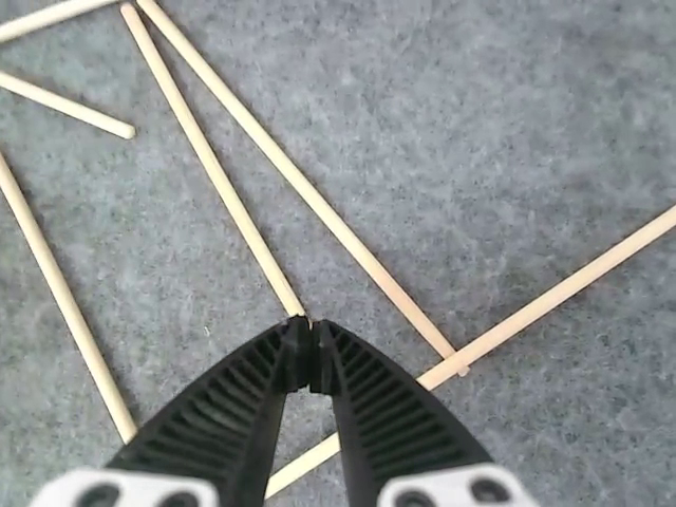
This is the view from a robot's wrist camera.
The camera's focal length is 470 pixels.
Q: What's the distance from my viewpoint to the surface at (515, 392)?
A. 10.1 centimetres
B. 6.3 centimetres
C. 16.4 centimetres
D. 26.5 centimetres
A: C.
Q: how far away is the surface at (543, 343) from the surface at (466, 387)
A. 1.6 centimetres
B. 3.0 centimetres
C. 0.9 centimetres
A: B.
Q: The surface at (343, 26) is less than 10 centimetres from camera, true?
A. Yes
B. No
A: B.
